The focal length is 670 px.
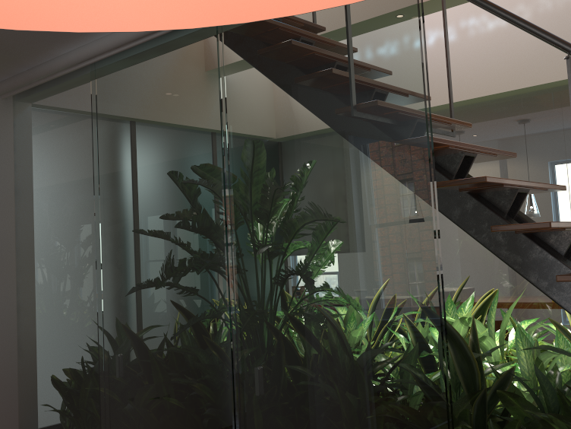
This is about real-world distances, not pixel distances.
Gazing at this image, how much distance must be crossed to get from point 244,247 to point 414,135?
840mm

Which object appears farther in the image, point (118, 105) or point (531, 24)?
point (118, 105)

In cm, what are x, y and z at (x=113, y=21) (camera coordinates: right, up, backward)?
(-7, 8, -27)

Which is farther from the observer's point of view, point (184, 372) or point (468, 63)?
point (468, 63)

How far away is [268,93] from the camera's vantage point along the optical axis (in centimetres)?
253

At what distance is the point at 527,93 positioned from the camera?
4377 mm

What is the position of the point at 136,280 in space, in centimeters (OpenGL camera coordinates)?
(-67, -30, -306)

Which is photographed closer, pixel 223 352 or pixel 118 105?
pixel 223 352

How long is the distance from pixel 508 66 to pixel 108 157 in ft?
8.61

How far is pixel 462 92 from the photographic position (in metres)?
4.52

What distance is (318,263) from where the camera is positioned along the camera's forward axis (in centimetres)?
236

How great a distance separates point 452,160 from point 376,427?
1.08 meters

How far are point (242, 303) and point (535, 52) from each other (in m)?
2.72

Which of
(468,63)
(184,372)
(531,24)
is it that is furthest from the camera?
(468,63)

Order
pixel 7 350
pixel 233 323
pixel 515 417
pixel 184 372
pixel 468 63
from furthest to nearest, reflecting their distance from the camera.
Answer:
pixel 468 63 → pixel 7 350 → pixel 184 372 → pixel 233 323 → pixel 515 417

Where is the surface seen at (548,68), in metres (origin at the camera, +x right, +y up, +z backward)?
(1.64, 0.90, -4.14)

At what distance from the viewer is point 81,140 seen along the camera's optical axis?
3434 mm

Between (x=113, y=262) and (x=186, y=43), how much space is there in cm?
108

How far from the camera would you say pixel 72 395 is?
136 inches

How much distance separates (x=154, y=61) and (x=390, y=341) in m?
1.64

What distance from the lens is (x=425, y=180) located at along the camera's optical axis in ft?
6.84

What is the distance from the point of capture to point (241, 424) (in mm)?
2604

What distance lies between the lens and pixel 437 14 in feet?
15.3
